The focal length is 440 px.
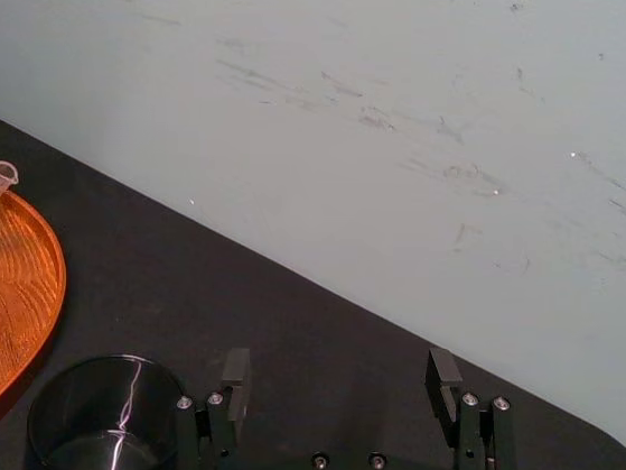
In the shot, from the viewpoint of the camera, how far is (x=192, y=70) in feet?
1.34

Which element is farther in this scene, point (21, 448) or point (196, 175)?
point (196, 175)

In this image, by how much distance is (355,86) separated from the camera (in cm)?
36.7

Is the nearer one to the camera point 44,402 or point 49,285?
point 44,402

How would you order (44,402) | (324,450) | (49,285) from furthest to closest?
1. (49,285)
2. (324,450)
3. (44,402)

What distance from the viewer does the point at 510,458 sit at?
0.452ft

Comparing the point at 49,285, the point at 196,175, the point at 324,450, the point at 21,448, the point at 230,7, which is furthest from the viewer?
the point at 196,175

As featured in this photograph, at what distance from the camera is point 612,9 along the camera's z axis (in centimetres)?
29.1

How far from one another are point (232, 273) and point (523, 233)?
0.26 m

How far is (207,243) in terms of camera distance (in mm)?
441

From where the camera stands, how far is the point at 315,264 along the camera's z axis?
0.44 m

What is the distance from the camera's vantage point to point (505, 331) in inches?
15.89

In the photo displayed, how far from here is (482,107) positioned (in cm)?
34.1

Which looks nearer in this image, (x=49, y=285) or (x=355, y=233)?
(x=49, y=285)

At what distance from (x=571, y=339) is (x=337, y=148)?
0.27 m

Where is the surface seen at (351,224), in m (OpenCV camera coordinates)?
(0.036, -0.010, 0.415)

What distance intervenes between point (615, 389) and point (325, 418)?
28.0 cm

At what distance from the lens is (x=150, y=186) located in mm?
474

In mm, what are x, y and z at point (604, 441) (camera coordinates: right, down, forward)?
(261, 185, 387)

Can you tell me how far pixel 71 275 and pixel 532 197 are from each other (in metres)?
0.37

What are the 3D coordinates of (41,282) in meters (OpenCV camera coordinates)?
(-0.194, 0.034, 0.319)

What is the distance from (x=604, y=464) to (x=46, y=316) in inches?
17.60

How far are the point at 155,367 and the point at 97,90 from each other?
1.120ft
